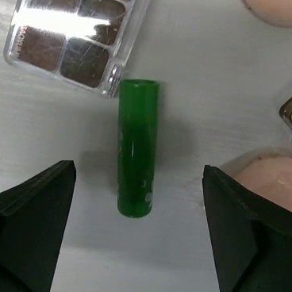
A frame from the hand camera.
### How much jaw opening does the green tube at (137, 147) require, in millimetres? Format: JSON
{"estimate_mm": 18}

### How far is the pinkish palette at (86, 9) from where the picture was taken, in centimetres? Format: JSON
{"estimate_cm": 13.9}

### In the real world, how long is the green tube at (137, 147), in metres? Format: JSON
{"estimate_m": 0.068}

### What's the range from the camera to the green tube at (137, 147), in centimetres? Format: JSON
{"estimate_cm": 14.5}

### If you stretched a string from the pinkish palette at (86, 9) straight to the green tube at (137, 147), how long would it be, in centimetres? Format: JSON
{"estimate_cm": 6.6}

